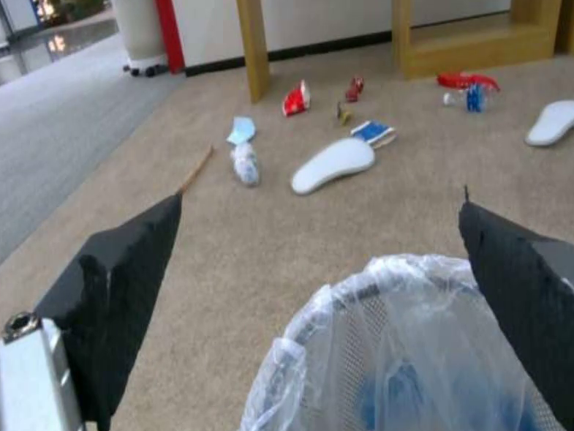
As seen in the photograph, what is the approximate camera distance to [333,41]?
79.49 inches

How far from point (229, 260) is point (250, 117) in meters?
0.754

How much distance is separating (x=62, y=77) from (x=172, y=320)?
304.0 cm

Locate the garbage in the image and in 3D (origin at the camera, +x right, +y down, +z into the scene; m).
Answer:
(333, 163), at (0.129, -0.105, 0.959)

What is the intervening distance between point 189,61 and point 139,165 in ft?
3.368

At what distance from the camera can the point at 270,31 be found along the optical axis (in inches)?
80.69

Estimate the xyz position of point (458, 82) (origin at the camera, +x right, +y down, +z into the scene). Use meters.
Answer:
(0.626, -0.363, 1.275)

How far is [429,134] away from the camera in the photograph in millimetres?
1059

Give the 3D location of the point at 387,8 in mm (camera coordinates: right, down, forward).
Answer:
(550, -847, 1924)

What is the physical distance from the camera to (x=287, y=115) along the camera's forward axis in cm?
138.3

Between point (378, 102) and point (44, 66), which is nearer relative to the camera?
point (378, 102)

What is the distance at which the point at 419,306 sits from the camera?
28.4cm

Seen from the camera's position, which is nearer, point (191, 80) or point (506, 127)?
point (506, 127)

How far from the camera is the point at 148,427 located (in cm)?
53.4

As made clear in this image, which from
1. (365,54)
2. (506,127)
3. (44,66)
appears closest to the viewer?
(506,127)

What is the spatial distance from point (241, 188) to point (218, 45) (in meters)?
1.307

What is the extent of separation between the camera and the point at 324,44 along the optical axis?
6.661ft

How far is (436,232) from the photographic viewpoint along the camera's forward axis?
73.4 centimetres
